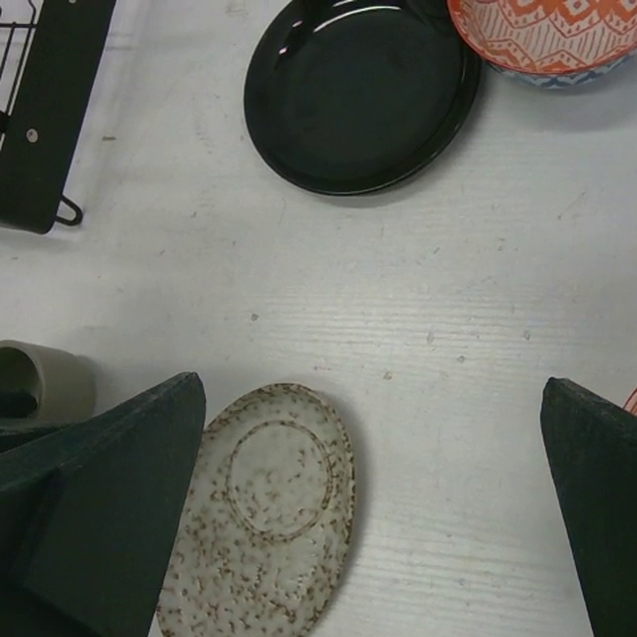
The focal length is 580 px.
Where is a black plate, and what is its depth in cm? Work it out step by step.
Pixel: (365, 67)
Opposite edges: (244, 97), (474, 97)
Size in pixels = 474 − 244 = 230 px
True size ≈ 14.6 cm
Depth = focal length × true size ÷ size in pixels = 580 × 14.6 ÷ 230 = 36.8 cm
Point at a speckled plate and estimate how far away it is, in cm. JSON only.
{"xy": [264, 534], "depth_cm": 33.1}
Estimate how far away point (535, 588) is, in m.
0.292
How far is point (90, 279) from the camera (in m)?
0.401
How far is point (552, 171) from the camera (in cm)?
32.5
